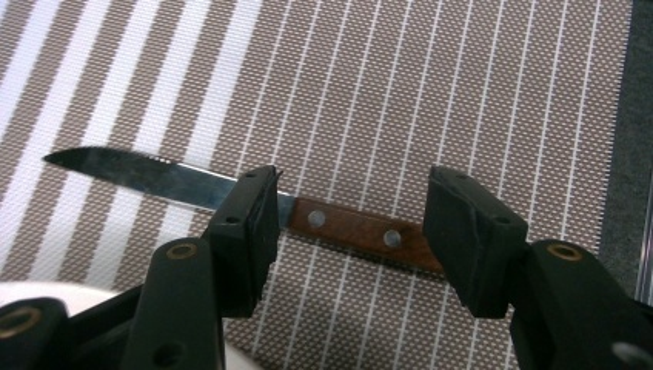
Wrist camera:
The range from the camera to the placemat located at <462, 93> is 5.3 inches.
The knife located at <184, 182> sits 5.1 inches from the camera.
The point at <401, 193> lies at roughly 5.1 inches from the camera.
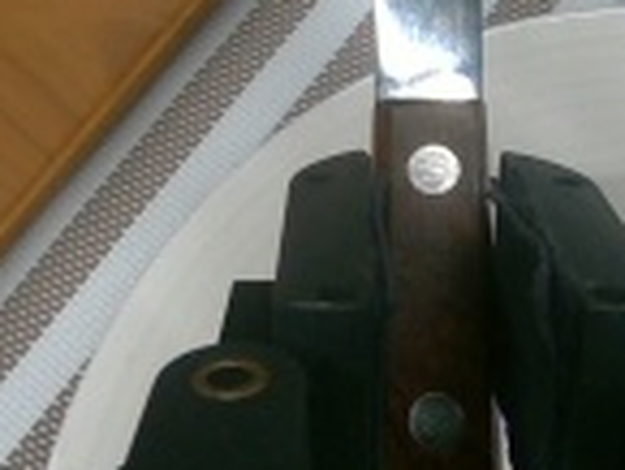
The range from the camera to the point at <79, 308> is 7.7 inches.
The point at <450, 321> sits 3.8 inches from the camera.
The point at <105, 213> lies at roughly 7.9 inches from the camera.
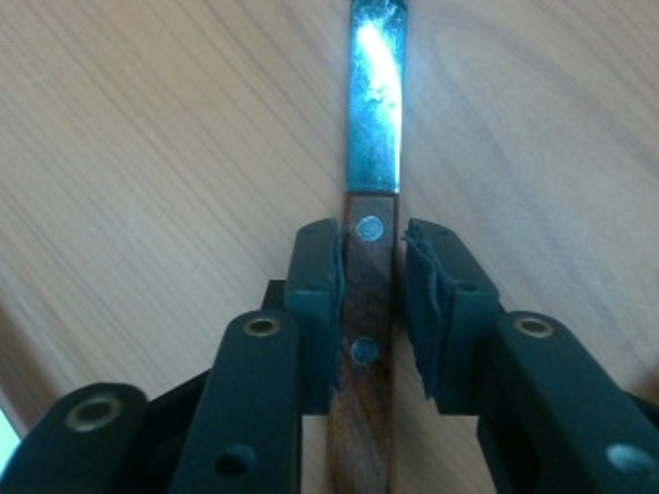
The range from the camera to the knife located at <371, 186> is 3.8 inches.
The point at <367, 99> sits 4.1 inches from the camera.
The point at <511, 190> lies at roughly 4.4 inches from the camera.
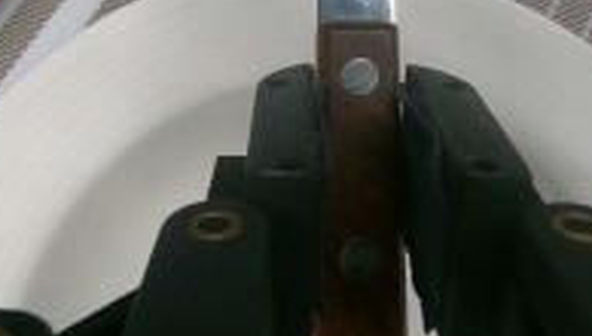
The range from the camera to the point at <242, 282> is 2.6 inches.
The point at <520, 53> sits 6.7 inches from the camera.
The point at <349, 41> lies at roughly 4.0 inches from the camera.
